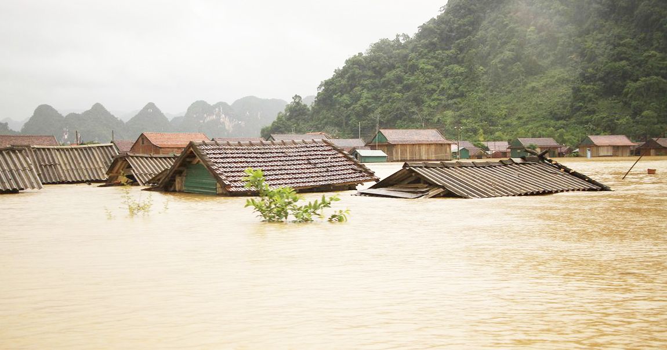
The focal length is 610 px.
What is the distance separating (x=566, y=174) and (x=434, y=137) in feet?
172

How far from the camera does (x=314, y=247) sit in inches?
311

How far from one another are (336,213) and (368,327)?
7629 mm

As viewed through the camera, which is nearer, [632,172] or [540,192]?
[540,192]

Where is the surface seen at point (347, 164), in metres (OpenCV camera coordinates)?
(0.47, -0.36, 20.08)

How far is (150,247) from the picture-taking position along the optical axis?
8.07 metres

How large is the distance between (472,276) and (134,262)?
12.3ft

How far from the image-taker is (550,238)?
8594 millimetres

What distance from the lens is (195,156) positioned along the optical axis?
60.2 ft

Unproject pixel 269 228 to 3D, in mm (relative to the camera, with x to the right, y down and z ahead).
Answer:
(-1059, 885, 10102)

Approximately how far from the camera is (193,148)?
700 inches

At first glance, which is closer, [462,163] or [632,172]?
[462,163]

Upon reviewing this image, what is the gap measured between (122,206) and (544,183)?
1158cm

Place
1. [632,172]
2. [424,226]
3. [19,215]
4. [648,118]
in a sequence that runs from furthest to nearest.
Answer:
[648,118], [632,172], [19,215], [424,226]

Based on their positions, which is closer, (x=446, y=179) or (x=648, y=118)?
(x=446, y=179)

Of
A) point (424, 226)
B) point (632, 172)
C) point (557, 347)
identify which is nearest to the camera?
point (557, 347)

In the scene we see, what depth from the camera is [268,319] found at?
443 centimetres

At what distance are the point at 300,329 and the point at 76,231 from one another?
710 cm

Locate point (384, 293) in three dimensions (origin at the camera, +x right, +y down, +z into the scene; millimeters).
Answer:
(436, 1020, 5211)

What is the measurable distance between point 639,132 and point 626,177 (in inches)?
2247

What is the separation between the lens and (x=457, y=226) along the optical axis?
995 cm

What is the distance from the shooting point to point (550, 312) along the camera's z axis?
14.9 feet

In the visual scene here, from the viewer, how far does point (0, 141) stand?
57531 mm
